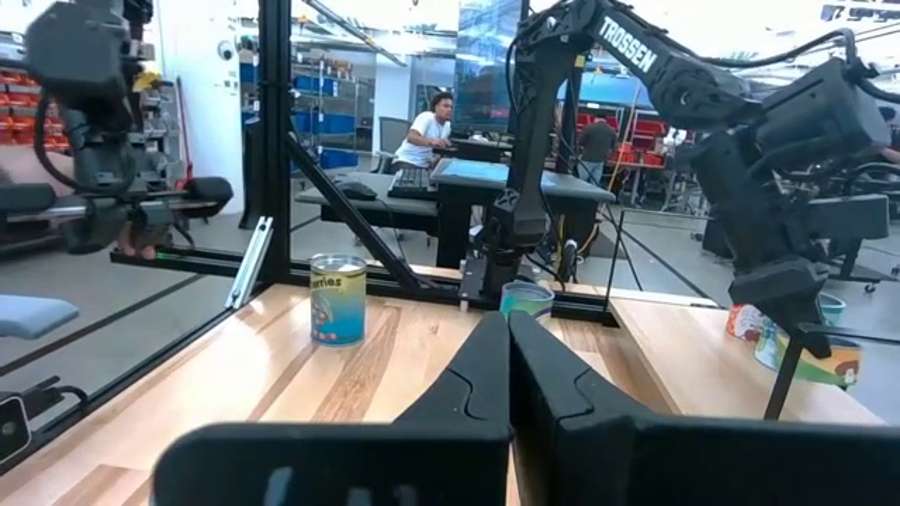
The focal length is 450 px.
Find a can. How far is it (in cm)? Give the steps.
Pixel: (339, 269)
Endpoints: (338, 255), (338, 345)
Size in pixels = 345 − 255 = 90 px
Actual size ≈ 11.3 cm
Distance = focal length × actual size ÷ size in pixels = 450 × 11.3 ÷ 90 = 56.5 cm
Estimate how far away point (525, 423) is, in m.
0.078
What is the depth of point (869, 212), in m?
0.362
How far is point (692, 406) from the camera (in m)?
0.426
